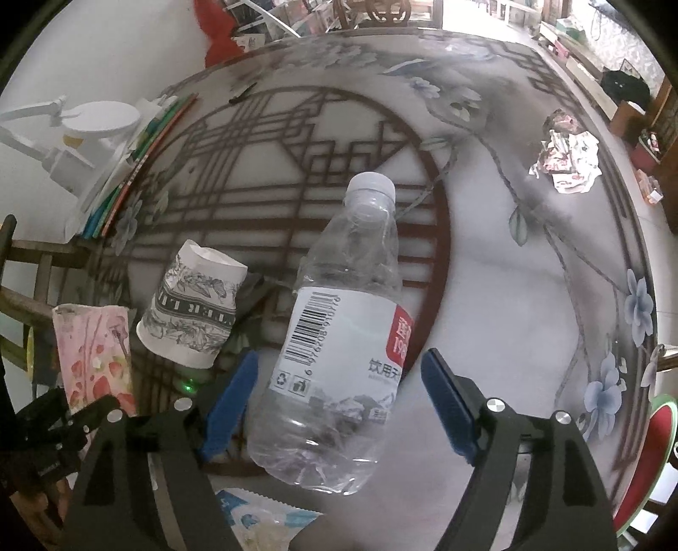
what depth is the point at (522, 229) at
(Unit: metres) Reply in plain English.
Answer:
Its depth is about 0.149 meters.
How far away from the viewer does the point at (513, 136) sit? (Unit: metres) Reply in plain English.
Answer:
The camera is 0.172 meters from the point at (513, 136).
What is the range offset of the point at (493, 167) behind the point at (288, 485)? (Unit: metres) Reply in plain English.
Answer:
Around 0.034 meters deeper.
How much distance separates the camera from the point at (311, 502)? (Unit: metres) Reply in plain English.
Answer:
Somewhere near 0.127 meters.
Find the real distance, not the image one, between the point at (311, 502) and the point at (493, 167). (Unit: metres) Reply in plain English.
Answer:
Around 0.281 meters, point to point.
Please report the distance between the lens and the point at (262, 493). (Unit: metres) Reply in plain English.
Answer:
It's 0.134 meters away.
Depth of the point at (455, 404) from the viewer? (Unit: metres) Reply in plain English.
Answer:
About 0.077 meters.
